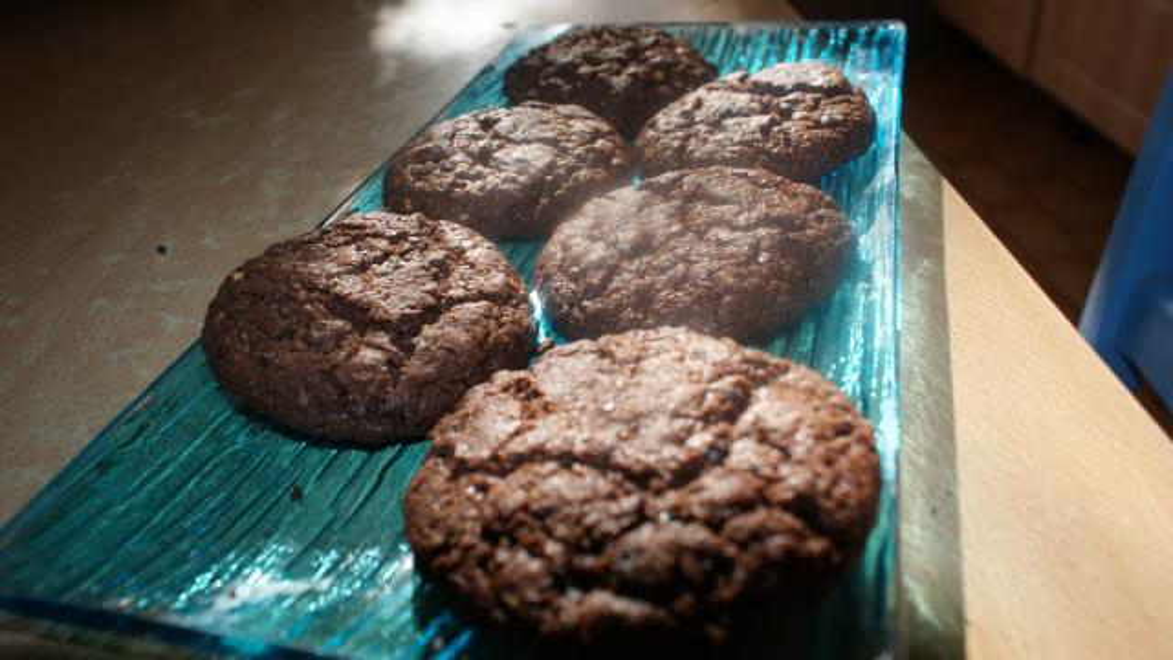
The estimated length of the round cookie at (x=644, y=490) is 8.3 centimeters.
The camera sees the round cookie at (x=644, y=490) at a depth of 23.4 centimeters.
